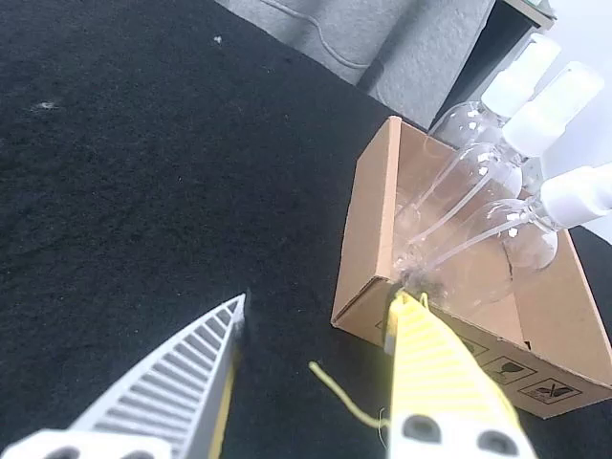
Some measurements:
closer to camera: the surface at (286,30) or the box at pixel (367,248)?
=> It's the box at pixel (367,248).
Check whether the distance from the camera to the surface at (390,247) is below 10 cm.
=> nope
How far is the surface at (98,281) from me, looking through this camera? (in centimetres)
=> Roughly 19 cm.
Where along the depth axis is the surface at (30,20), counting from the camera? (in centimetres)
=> Somewhere near 26 cm.
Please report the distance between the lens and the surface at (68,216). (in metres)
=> The depth is 0.20 m.
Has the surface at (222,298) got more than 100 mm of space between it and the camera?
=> yep
